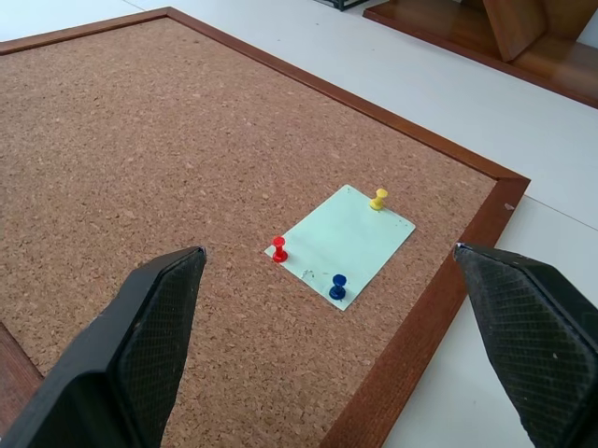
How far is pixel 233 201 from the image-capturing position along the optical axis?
0.682 ft

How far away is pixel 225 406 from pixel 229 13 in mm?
443

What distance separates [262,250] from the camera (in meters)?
0.19

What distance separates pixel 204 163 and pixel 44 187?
8.7cm

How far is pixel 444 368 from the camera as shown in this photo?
6.35 inches

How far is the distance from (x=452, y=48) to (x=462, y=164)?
24.5 centimetres

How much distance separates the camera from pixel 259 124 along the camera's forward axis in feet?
0.86

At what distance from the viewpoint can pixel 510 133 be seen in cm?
31.3

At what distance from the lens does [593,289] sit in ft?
0.69

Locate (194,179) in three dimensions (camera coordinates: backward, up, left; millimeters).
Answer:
(-216, 26, 58)

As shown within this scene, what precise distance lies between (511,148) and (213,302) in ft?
0.88

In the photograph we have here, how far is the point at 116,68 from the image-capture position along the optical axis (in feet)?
0.97

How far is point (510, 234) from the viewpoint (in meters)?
0.23

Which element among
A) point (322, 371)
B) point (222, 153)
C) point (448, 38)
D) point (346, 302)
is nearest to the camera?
point (322, 371)

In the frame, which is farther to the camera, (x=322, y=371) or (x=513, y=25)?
(x=513, y=25)

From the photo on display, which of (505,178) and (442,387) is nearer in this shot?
(442,387)

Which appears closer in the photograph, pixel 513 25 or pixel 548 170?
pixel 548 170

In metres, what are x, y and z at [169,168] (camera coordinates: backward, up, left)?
(-0.220, 0.034, 0.075)

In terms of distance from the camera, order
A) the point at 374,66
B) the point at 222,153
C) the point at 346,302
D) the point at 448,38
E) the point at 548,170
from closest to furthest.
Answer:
the point at 346,302, the point at 222,153, the point at 548,170, the point at 374,66, the point at 448,38

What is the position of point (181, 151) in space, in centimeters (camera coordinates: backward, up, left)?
(-23.2, 4.6, 7.1)

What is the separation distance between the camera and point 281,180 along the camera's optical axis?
224mm

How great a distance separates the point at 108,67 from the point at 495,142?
322 millimetres

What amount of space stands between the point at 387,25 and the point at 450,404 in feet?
1.50
